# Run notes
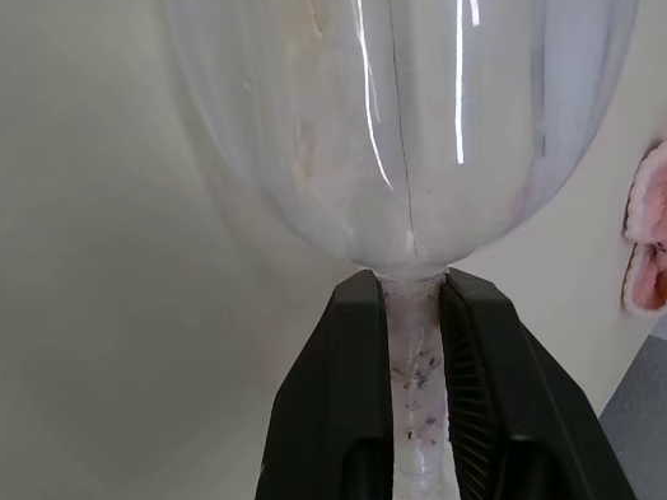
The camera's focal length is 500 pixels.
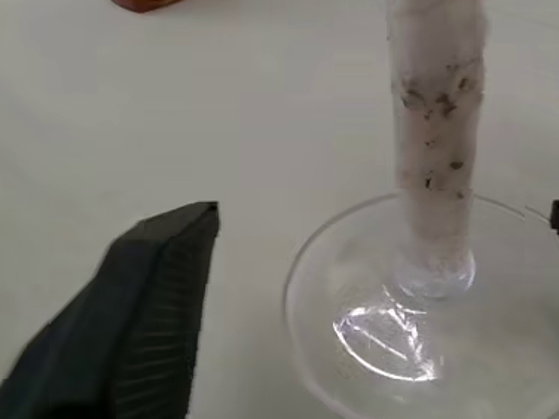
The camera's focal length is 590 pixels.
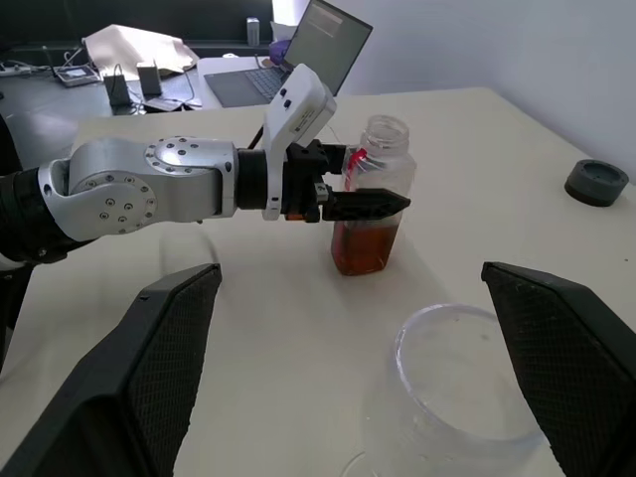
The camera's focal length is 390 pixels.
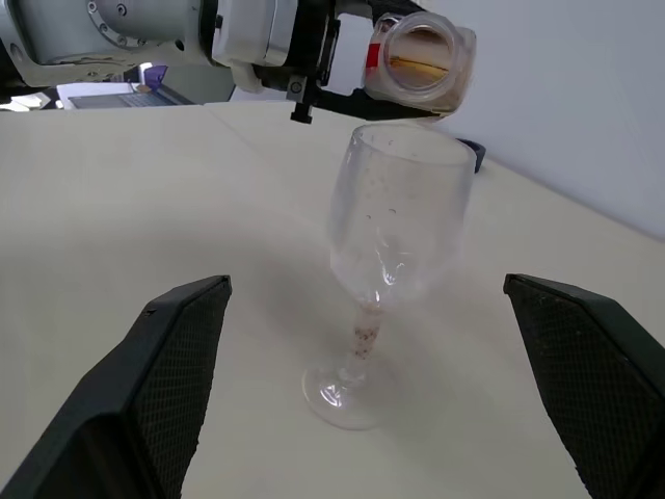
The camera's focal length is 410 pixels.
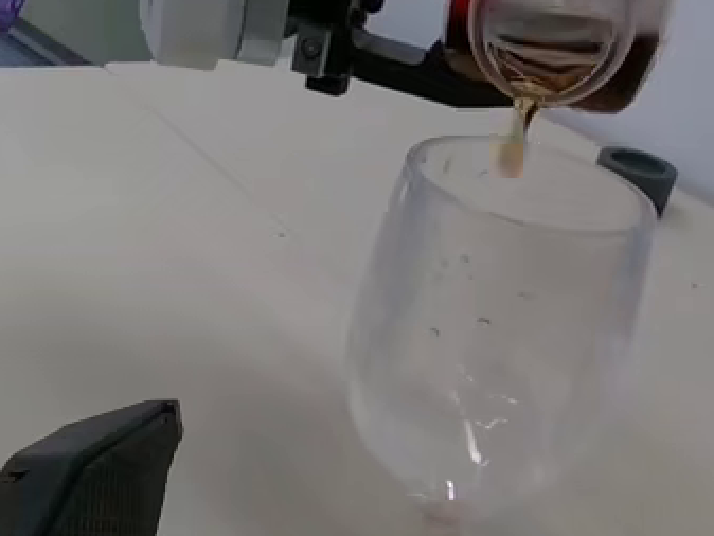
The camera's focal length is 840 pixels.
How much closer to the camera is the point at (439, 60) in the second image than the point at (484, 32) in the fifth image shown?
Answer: 12.4 cm
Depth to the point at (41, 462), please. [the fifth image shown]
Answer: approximately 7.6 cm
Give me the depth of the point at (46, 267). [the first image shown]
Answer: approximately 8.0 cm
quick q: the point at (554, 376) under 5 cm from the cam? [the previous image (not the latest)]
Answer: nope
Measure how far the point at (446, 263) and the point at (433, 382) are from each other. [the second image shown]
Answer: approximately 2.3 cm
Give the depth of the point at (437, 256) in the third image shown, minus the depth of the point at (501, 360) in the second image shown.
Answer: 30.9 cm
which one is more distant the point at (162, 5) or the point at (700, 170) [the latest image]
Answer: the point at (700, 170)
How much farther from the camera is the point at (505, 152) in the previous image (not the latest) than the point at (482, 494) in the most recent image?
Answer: 50.2 cm
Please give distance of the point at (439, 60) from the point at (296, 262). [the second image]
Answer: approximately 7.3 cm
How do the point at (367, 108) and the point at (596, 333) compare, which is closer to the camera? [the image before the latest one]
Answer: the point at (596, 333)
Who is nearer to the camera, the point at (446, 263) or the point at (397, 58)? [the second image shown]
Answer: the point at (397, 58)
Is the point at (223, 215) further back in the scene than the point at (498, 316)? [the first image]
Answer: yep
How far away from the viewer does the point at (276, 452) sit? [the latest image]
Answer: approximately 34.5 cm
